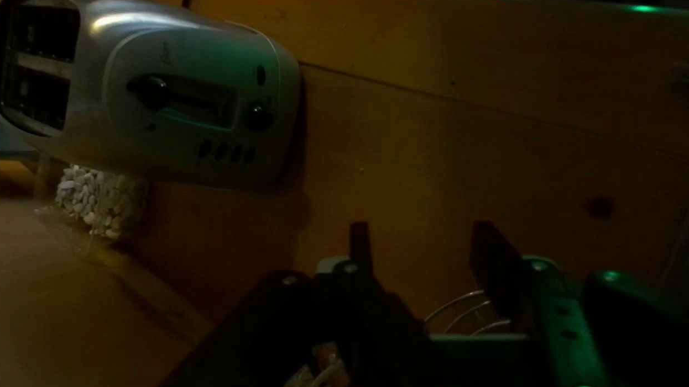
Query: Let me know the depth of the wooden counter at pixel <380, 162>.
Result: Approx. 35.7 cm.
Query: Let me know the depth of pixel <85, 245>.
Result: Approx. 52.1 cm.
Query: Let me know the depth of the small script logo at pixel <165, 53>.
Result: Approx. 29.5 cm.
Query: Let me know the depth of pixel <241, 308>.
Result: Approx. 10.7 cm.
Query: Let me know the depth of pixel <678, 186>.
Result: Approx. 24.1 cm.
Query: Let me know the depth of pixel <97, 58>.
Result: Approx. 27.6 cm.
